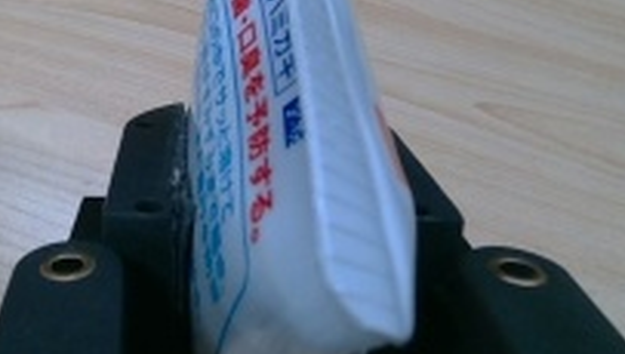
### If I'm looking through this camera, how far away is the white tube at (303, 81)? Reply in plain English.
The depth of the white tube at (303, 81) is 7.2 centimetres.

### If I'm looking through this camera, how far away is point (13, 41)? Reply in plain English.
The depth of point (13, 41) is 25.4 centimetres.

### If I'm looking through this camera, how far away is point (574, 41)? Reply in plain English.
The depth of point (574, 41) is 28.6 centimetres.

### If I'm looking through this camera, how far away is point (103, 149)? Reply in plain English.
The depth of point (103, 149) is 23.0 centimetres.

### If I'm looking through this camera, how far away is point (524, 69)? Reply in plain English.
The depth of point (524, 69) is 27.4 centimetres.

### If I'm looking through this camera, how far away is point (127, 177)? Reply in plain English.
The depth of point (127, 177) is 8.5 centimetres.

